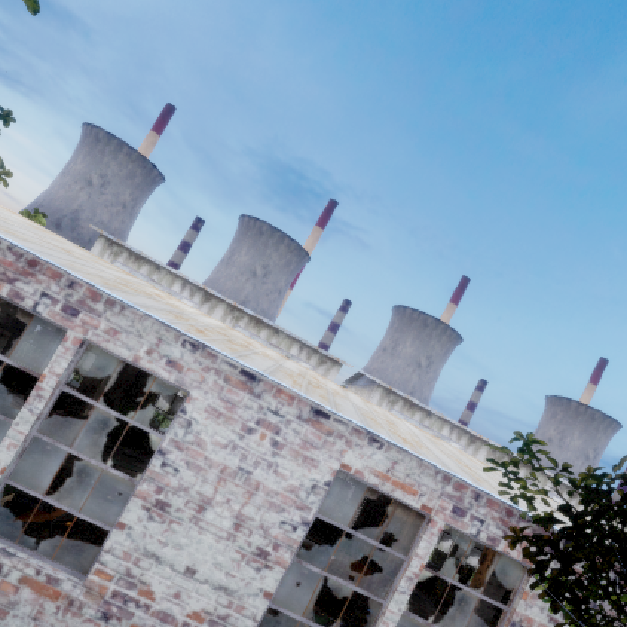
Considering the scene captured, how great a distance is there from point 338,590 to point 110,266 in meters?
11.4

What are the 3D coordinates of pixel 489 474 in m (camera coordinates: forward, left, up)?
(10.22, -4.07, -3.74)

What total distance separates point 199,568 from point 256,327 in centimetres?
2324

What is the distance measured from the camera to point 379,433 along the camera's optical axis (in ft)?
24.4

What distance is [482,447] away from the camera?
2926cm

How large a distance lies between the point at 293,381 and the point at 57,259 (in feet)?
13.9

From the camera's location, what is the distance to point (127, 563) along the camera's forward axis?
687cm

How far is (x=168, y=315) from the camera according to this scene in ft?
27.6

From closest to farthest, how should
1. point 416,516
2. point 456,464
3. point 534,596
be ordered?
1. point 534,596
2. point 456,464
3. point 416,516

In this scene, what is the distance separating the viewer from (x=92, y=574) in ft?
22.4

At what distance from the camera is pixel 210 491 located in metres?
7.09

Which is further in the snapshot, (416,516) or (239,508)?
(416,516)

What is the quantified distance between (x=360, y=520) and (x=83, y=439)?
10929 mm

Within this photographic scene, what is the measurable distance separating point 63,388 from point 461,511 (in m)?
6.44

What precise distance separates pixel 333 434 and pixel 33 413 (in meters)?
4.39

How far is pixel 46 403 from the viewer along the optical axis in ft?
23.8

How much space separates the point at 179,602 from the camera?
681 cm

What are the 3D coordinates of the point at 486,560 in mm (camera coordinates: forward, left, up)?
(10224, -4090, -5859)

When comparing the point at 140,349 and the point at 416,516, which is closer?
the point at 140,349

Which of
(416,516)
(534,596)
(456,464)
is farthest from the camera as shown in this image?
(416,516)

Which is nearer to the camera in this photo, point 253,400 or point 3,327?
point 253,400

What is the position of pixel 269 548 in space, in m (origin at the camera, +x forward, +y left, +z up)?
(6.98, 0.66, -3.65)

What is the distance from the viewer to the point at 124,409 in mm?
18764
